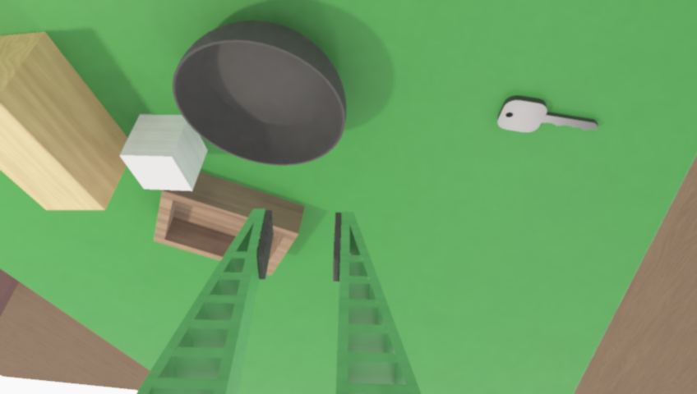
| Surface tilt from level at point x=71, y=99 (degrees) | 90° |
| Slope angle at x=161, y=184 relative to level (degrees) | 0° |
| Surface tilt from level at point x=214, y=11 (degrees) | 0° |
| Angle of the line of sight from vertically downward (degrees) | 56° |
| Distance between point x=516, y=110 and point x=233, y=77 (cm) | 15cm |
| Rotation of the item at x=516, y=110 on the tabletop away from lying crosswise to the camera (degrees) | 5° |
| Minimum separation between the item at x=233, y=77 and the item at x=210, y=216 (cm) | 7cm |
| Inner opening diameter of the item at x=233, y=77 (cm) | 9cm |
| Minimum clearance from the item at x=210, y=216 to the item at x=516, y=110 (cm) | 16cm |
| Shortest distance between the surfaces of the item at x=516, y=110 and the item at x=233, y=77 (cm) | 8cm |
